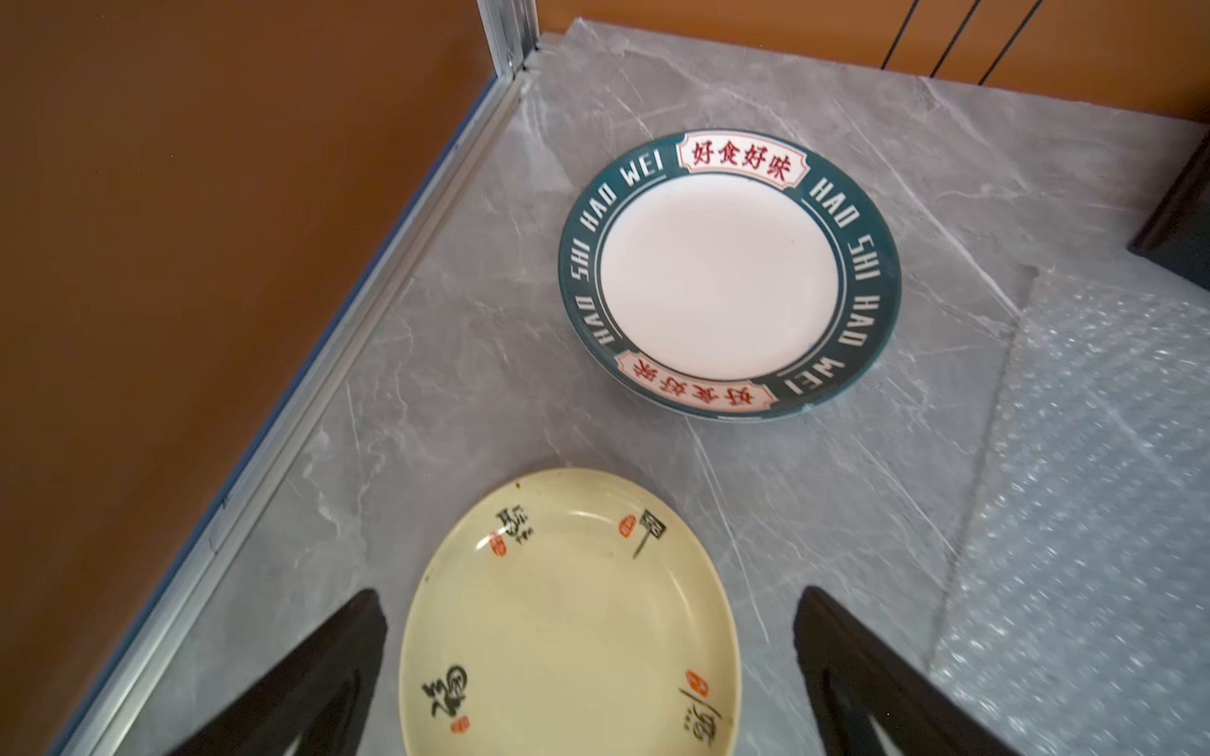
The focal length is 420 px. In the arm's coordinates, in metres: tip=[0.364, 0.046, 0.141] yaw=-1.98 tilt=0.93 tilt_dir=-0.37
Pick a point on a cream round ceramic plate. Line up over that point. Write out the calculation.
Cream round ceramic plate: pixel (573, 649)
Where the gripper would land: (606, 602)
Gap right in the image ≈ -0.016 m
Gap up in the image ≈ -0.019 m
Image right, in the arm's axes = (cos(yaw), sin(yaw)) = (cos(-1.98), sin(-1.98)) = (-0.398, -0.917)
Image up, in the arm's axes = (-sin(yaw), cos(yaw)) = (0.917, -0.398)
Move = gap right * image right + gap up * image up = -0.016 * (-0.398, -0.917) + (-0.019) * (0.917, -0.398) = (-0.011, 0.022) m
Target = tip + move = (0.364, 0.046) + (-0.011, 0.022) = (0.353, 0.068) m
Distance to move = sqrt((-0.011)^2 + 0.022^2) = 0.025 m
Lined up to begin with (within 0.02 m)? 0.025 >= 0.02, so no
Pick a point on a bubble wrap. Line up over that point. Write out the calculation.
Bubble wrap: pixel (1073, 647)
Where the gripper would land: (606, 602)
Gap right in the image ≈ 0.207 m
Gap up in the image ≈ -0.017 m
Image right, in the arm's axes = (cos(yaw), sin(yaw)) = (cos(-1.98), sin(-1.98)) = (-0.398, -0.917)
Image up, in the arm's axes = (-sin(yaw), cos(yaw)) = (0.917, -0.398)
Move = gap right * image right + gap up * image up = 0.207 * (-0.398, -0.917) + (-0.017) * (0.917, -0.398) = (-0.098, -0.183) m
Target = tip + move = (0.364, 0.046) + (-0.098, -0.183) = (0.266, -0.137) m
Distance to move = sqrt((-0.098)^2 + (-0.183)^2) = 0.208 m
Lined up to begin with (within 0.02 m)? 0.208 >= 0.02, so no
